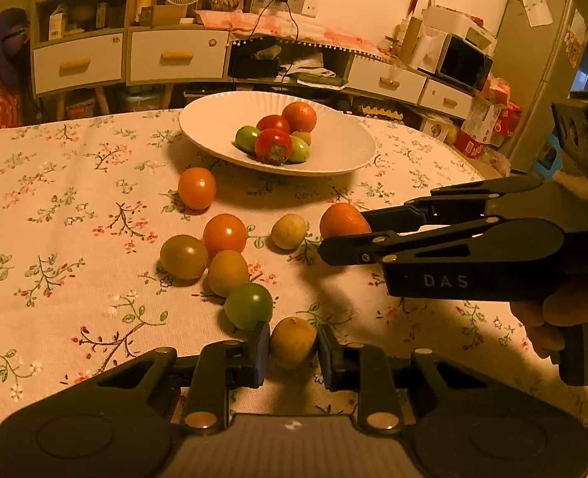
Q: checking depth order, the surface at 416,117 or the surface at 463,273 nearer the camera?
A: The surface at 463,273.
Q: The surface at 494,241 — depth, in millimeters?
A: 110 mm.
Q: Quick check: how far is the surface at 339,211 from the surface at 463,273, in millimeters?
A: 101 mm.
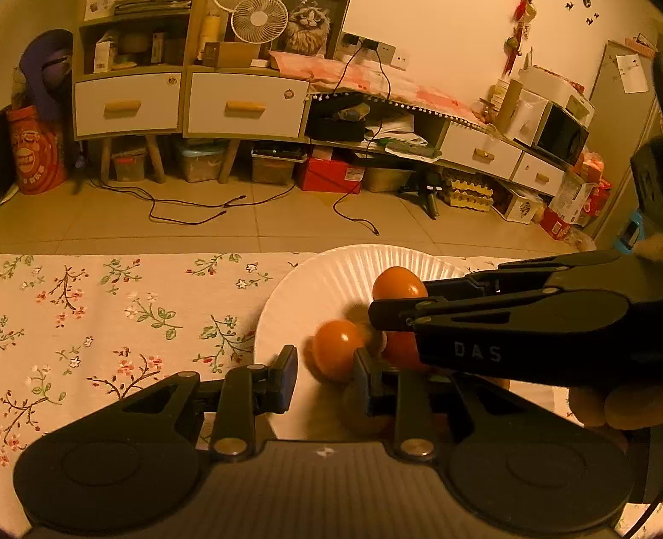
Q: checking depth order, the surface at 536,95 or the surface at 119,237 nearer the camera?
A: The surface at 119,237.
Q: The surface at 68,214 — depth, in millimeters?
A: 732 mm.
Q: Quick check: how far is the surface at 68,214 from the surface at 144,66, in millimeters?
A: 514 mm.
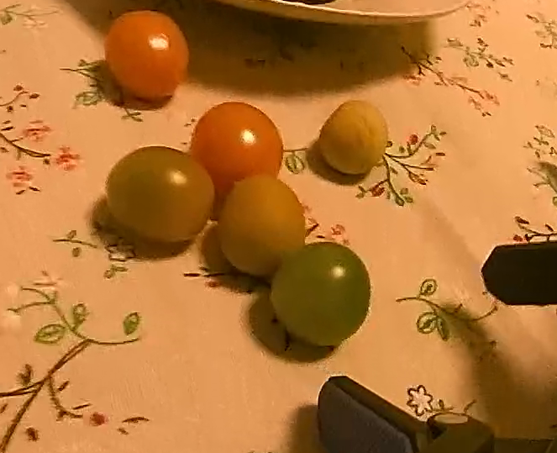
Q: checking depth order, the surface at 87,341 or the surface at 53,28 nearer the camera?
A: The surface at 87,341.
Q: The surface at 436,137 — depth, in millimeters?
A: 253 mm.
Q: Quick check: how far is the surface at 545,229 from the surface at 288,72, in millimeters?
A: 124 mm.
